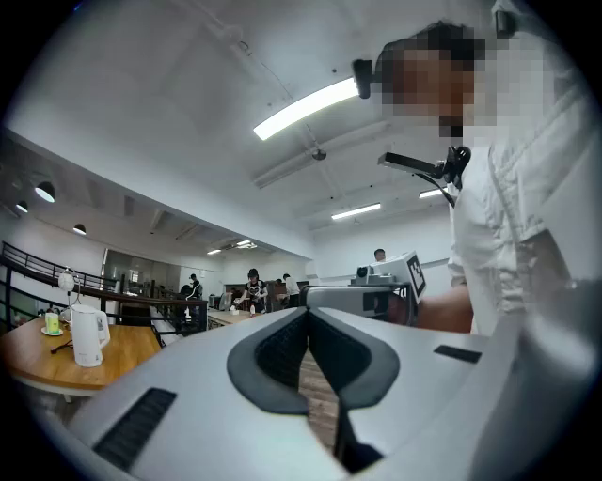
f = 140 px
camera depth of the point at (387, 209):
382cm
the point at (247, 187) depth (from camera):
281cm
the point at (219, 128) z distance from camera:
184cm
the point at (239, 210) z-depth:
252cm
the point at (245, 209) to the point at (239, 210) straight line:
15cm
